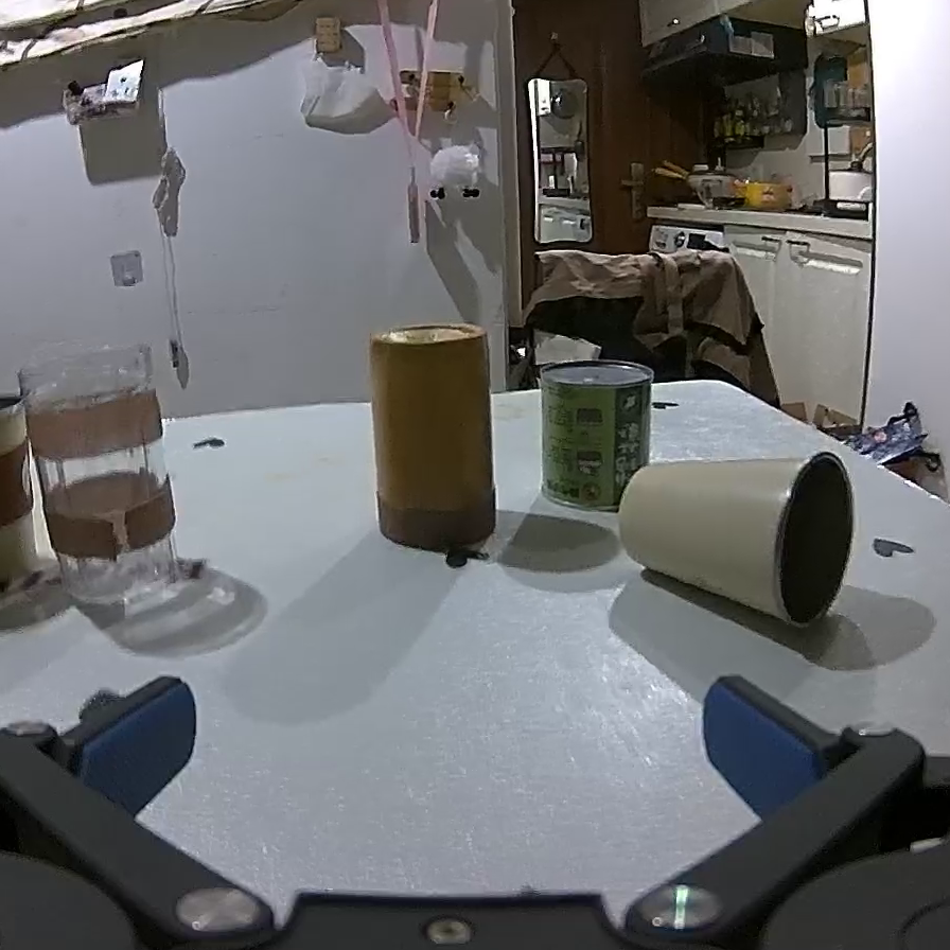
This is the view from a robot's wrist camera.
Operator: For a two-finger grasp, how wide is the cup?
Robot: 66 mm.
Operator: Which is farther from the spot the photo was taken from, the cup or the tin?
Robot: The tin.
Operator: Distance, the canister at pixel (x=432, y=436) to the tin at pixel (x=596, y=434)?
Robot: 106 mm.
